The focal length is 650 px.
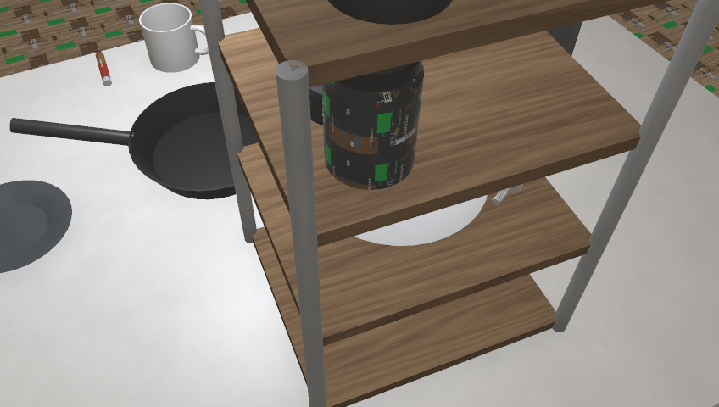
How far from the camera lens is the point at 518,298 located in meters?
0.83

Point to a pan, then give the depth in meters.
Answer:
(169, 141), 1.029 meters

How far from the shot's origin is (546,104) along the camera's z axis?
600 mm

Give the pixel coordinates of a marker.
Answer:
[103,68]

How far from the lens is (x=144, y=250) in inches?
35.15

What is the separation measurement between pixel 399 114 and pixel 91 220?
24.47 inches

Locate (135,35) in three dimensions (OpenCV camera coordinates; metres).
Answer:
(-0.772, -0.579, 2.245)

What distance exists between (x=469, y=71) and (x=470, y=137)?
0.306ft

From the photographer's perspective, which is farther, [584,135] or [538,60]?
[538,60]

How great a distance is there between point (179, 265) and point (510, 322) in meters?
0.44

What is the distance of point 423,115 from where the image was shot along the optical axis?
0.59 m

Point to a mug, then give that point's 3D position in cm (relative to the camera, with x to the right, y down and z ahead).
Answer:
[171,43], at (-31.8, -27.1, 110.5)

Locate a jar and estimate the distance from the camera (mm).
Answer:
(372,126), 468 mm

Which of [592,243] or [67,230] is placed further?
[67,230]

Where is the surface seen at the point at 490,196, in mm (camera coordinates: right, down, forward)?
(148, -8, 736)

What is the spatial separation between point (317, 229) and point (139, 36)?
6.494 feet

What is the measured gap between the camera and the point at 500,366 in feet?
2.58

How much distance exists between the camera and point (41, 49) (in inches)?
85.97

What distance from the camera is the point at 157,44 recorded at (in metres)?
1.11

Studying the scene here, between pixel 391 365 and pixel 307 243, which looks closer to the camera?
pixel 307 243

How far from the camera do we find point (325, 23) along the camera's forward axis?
40.6cm
